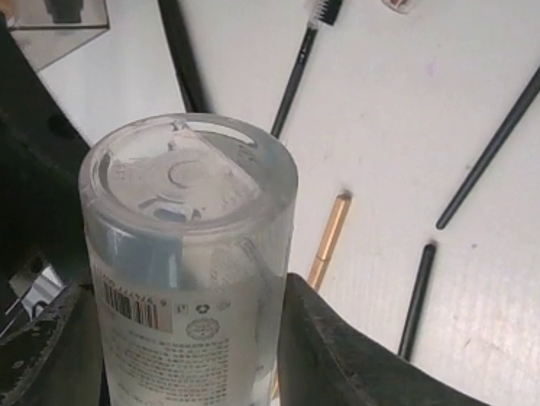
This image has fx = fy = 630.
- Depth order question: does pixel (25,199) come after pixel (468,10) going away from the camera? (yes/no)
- no
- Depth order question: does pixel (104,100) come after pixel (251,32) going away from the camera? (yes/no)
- yes
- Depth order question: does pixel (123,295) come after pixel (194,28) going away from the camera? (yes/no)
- no
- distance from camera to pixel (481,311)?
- 305 mm
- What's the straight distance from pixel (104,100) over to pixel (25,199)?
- 365 mm
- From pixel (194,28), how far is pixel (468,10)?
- 196 mm
